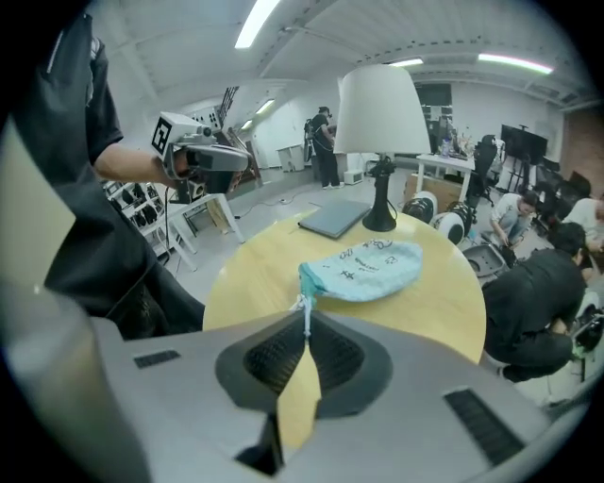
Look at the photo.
How long would a straight line from the spot at pixel (387, 287) to the spot at pixel (305, 225) be?
A. 0.14 meters B. 0.30 meters C. 0.07 meters
B
How long would a straight line from the spot at pixel (217, 325) to the spot at pixel (404, 168) be?
A. 5.37 meters B. 2.76 meters C. 0.73 meters D. 1.42 meters
A
How long would a straight line from the spot at pixel (203, 222) to the spot at pixel (272, 212) be?
A. 0.39 meters B. 0.74 meters C. 1.42 meters
C
distance from camera to the spot at pixel (308, 167)?
A. 3.85 meters B. 5.88 meters
A
depth from camera for the spot at pixel (387, 287)
A. 0.20 meters B. 0.35 meters C. 0.12 meters D. 0.07 meters
A
I'd like the distance from the camera to the spot at pixel (404, 168).
A. 16.69 meters B. 7.89 meters C. 1.76 meters D. 3.73 meters
D
Nearer to camera: the spot at pixel (217, 325), or the spot at pixel (305, 225)?
A. the spot at pixel (305, 225) B. the spot at pixel (217, 325)
B
Find the distance between the spot at pixel (272, 212) and the camera.
A. 2.62 meters B. 1.44 meters
A
